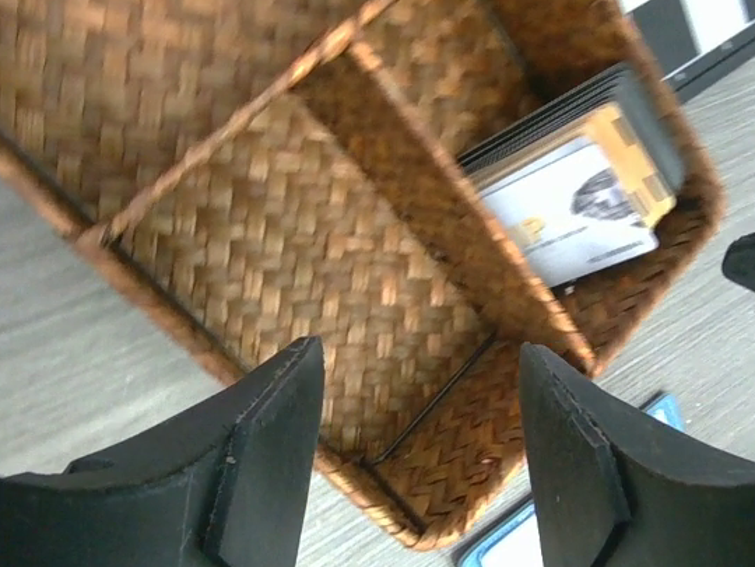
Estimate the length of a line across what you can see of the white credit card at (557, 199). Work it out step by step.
Real size ≈ 5.4 cm
Opposite edges: (534, 161), (600, 269)
Apparent size = sqrt((600 - 534)^2 + (269 - 161)^2) = 127 px
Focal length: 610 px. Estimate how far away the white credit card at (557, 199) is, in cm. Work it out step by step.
Depth = focal length * real size / apparent size = 610 * 5.4 / 127 = 25.9 cm
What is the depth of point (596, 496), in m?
0.079
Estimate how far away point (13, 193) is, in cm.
21.1
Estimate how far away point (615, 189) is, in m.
0.235
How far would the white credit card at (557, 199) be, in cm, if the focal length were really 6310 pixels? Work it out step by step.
Depth = focal length * real size / apparent size = 6310 * 5.4 / 127 = 268.3 cm
